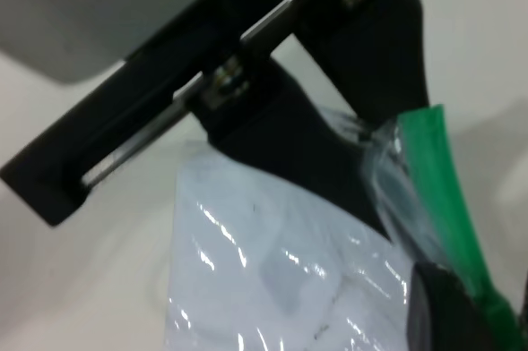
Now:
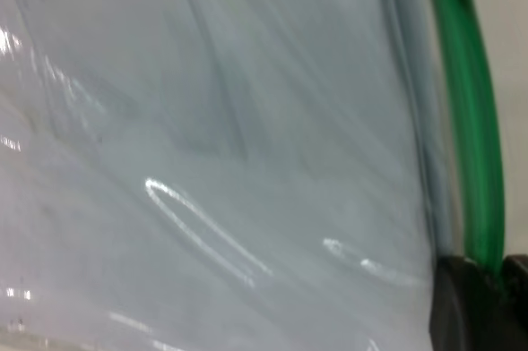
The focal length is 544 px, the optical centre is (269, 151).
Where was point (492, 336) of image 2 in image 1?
on the gripper
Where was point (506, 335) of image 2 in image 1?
on the gripper
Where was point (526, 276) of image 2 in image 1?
on the gripper
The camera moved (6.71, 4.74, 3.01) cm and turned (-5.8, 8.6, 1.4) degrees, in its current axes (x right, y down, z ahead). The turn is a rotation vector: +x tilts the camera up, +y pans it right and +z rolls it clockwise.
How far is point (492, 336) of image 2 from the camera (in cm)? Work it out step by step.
In image 1: it moves with the camera, so can't triangulate
Depth: about 9.2 cm
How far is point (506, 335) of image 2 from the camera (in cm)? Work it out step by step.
In image 1: it moves with the camera, so can't triangulate
Depth: about 9.1 cm
